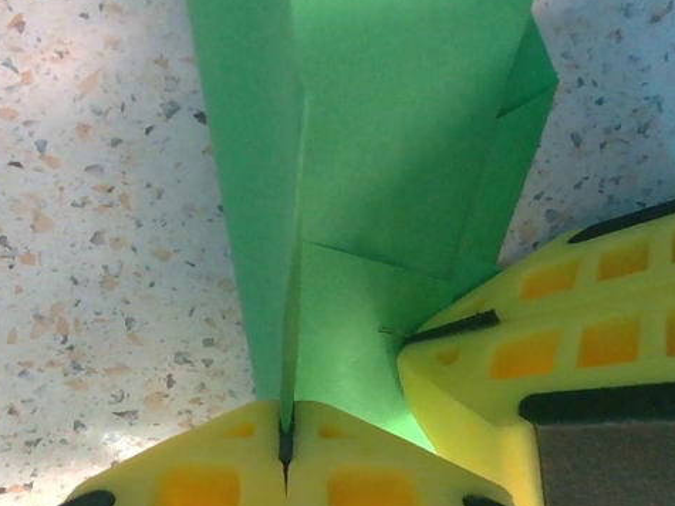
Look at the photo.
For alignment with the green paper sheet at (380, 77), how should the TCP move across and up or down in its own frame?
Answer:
0.6 in to the right, 2.0 in up
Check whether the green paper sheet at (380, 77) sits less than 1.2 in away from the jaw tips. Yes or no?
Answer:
no
